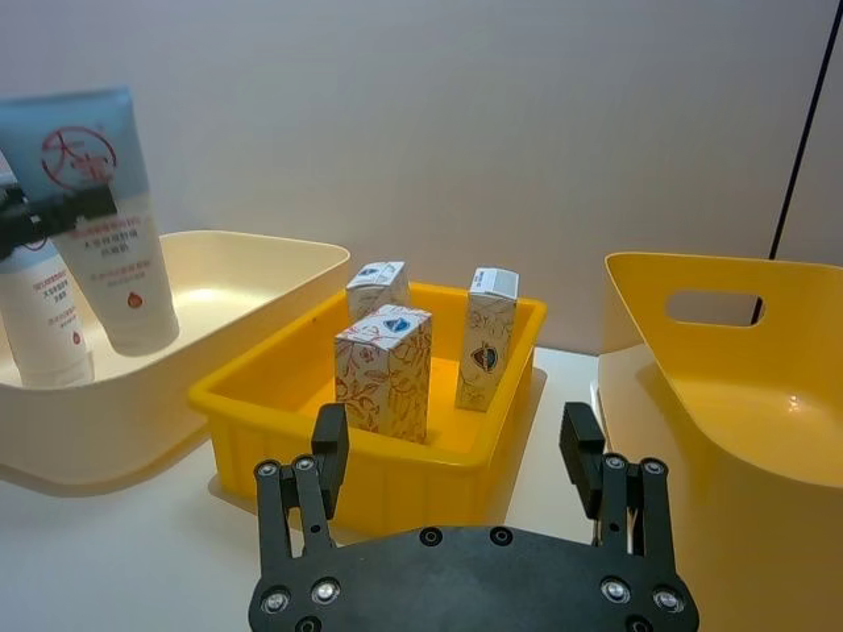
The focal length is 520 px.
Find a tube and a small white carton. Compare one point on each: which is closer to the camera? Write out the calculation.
Tube: at (66, 144), depth: about 29.8 cm
Small white carton: at (493, 295), depth: about 37.1 cm
Depths: 29.8 < 37.1
Closer: tube
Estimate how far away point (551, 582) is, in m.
0.108
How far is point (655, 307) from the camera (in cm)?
44.2
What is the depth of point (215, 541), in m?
0.289
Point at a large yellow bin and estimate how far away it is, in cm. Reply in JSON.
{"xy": [739, 404], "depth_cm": 43.6}
